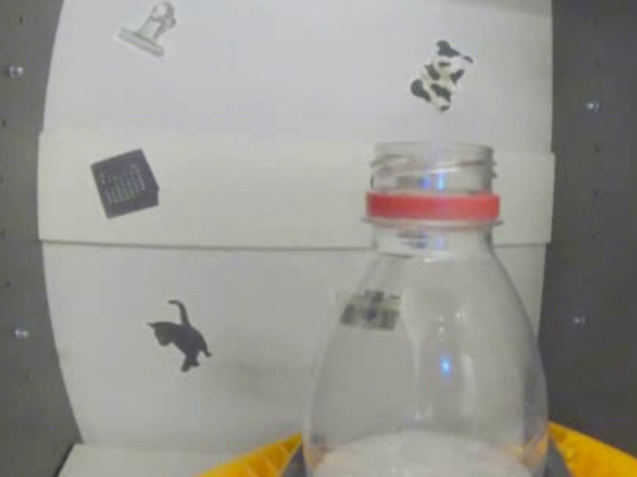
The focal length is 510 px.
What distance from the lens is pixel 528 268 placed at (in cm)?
35.9

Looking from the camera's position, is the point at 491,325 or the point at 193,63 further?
the point at 193,63

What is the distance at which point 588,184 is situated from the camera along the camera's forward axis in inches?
11.98

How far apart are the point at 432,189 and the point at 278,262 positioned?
0.237 m

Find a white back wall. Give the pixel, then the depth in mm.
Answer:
(301, 70), 317 mm

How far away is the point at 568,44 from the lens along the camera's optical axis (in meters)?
0.312

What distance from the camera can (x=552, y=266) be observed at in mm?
350

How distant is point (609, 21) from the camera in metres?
0.261

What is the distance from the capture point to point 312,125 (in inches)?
12.72

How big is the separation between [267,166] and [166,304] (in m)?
0.127

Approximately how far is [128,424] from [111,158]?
0.720ft

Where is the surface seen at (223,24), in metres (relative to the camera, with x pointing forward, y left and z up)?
(0.306, 0.070, 0.159)

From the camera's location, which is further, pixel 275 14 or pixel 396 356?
pixel 275 14

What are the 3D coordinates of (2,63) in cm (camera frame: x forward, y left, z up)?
(22.1, 18.0, 9.8)

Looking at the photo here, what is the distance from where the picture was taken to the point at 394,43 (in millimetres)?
320

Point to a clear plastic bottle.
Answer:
(428,399)

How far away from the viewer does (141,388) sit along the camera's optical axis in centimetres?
34.0

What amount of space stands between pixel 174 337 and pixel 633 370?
11.86 inches

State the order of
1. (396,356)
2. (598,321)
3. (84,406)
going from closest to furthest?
(396,356) < (598,321) < (84,406)
